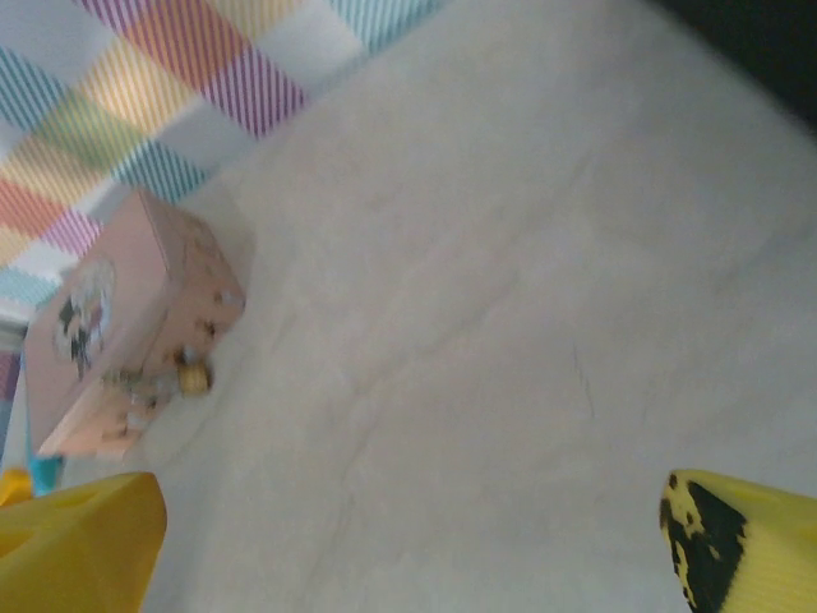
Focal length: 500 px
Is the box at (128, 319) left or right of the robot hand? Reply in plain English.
From what I can see, left.
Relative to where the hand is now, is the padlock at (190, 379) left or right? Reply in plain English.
That's left.
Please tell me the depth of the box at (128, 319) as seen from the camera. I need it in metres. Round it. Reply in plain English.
Approximately 0.46 m.
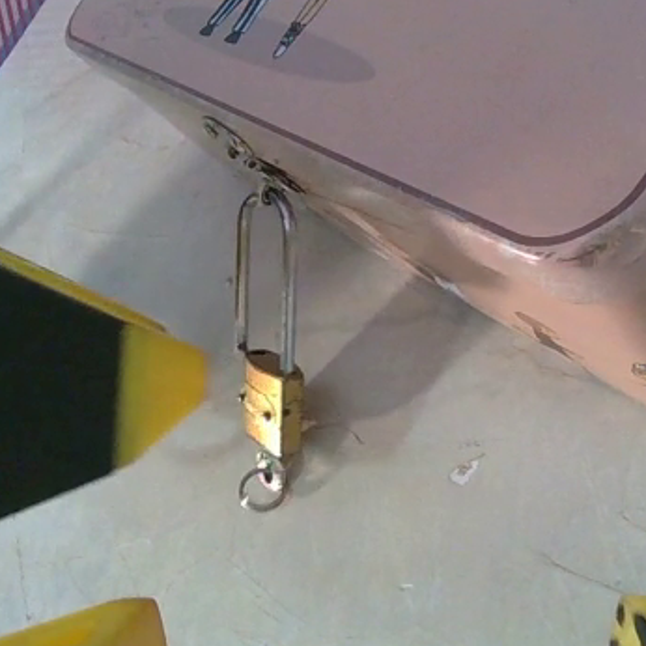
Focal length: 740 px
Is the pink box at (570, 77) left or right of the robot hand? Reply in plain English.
From what I can see, right.
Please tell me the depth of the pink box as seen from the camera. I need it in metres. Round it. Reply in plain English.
Approximately 0.12 m.
